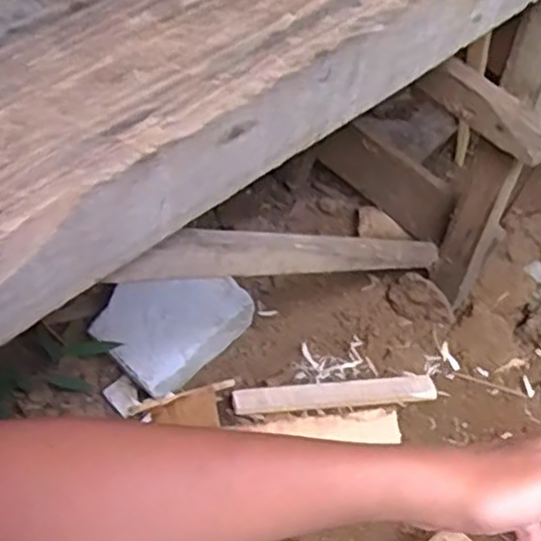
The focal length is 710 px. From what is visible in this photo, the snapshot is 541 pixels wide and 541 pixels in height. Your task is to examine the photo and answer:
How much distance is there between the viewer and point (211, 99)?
42.3 centimetres

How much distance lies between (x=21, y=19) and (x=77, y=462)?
0.263m

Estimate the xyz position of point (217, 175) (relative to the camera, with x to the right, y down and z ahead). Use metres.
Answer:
(-0.033, -0.056, 0.460)

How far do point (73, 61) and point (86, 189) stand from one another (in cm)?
8.3

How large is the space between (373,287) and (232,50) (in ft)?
2.344

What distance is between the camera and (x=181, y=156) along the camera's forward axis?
42.0 centimetres

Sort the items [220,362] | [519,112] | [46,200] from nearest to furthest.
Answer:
[46,200], [519,112], [220,362]

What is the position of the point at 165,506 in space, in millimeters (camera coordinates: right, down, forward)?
(-51, 113, 325)

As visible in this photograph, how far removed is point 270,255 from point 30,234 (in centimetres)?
30.9

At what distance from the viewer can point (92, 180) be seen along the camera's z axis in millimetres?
380

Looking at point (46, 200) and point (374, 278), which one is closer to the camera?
point (46, 200)

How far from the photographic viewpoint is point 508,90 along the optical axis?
2.826ft

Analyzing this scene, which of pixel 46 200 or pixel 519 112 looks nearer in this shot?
pixel 46 200

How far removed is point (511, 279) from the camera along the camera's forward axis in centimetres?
111.9

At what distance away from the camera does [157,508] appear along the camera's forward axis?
324 millimetres

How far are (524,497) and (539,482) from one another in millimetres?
10

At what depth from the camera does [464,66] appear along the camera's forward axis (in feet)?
2.875

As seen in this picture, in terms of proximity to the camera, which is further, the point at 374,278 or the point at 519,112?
the point at 374,278

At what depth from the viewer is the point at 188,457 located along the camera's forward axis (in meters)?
0.343

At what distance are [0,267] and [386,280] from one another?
833 millimetres

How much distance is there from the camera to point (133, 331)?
101.0cm

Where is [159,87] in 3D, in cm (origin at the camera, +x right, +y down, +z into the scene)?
(-6.2, -9.8, 41.8)

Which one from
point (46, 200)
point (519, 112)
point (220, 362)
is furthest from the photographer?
point (220, 362)
